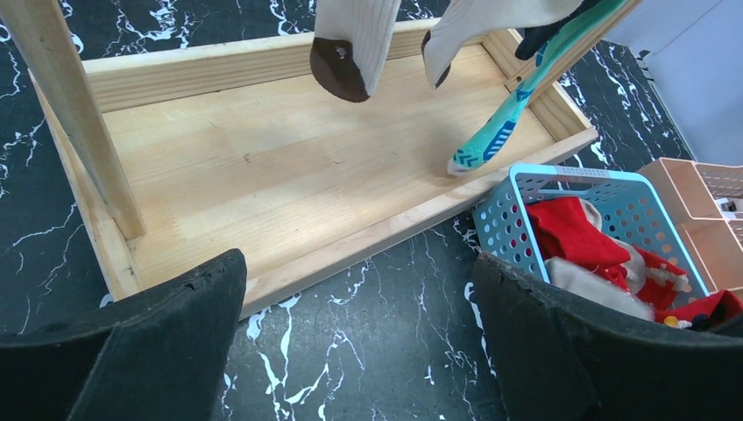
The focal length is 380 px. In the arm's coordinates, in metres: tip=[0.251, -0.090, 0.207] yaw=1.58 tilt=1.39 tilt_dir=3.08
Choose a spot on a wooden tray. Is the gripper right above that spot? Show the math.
Wooden tray: at (290, 167)
Going straight down, the gripper lands at: (281, 342)
Gap right in the image ≈ -0.010 m, ignoring height (the point only appears right of the landing spot because of the viewpoint)
Gap up in the image ≈ 0.164 m
Image right, in the arm's axes = (cos(yaw), sin(yaw)) = (cos(1.58), sin(1.58)) = (-0.009, 1.000)
Image up, in the arm's axes = (-sin(yaw), cos(yaw)) = (-1.000, -0.009)
Move = gap right × image right + gap up × image up = -0.010 × (-0.009, 1.000) + 0.164 × (-1.000, -0.009) = (-0.164, -0.011) m
Goal = tip + move = (0.251, -0.090) + (-0.164, -0.011) = (0.087, -0.101) m
Distance to move = √((-0.164)² + (-0.011)²) = 0.164 m
Lined up (within 0.02 m)? 0.164 ≥ 0.02, so no
